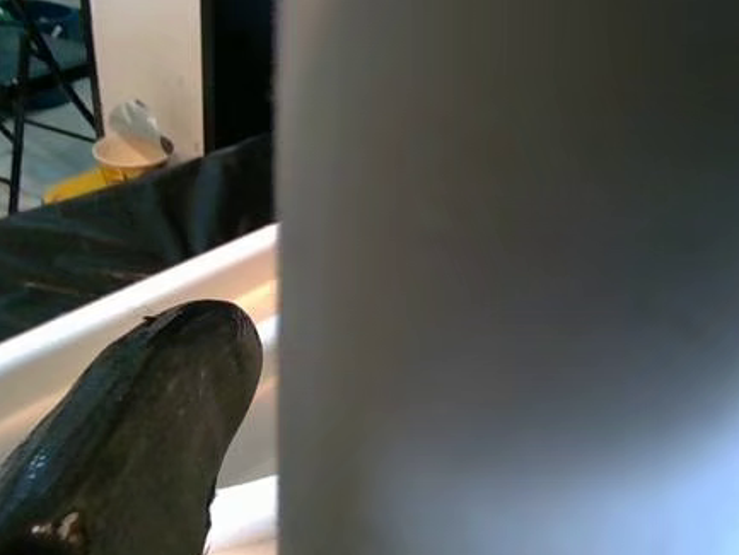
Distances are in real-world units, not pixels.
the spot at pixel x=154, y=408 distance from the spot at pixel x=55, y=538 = 16 millimeters
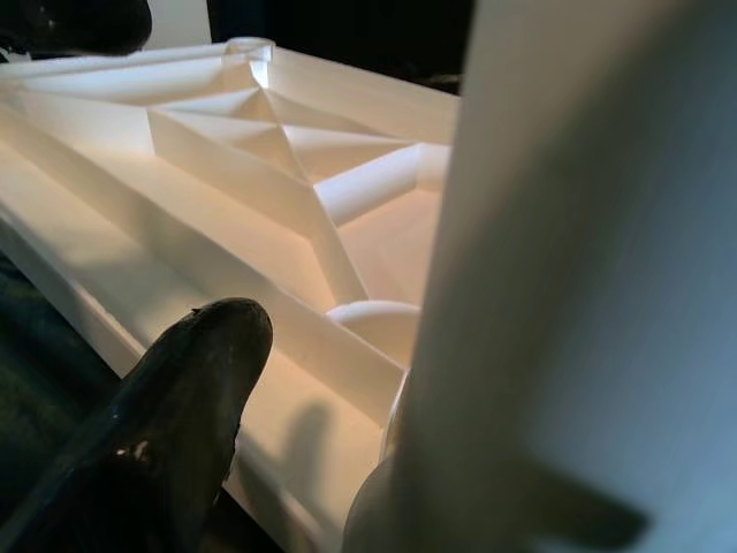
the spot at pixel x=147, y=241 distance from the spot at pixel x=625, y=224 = 190 millimeters
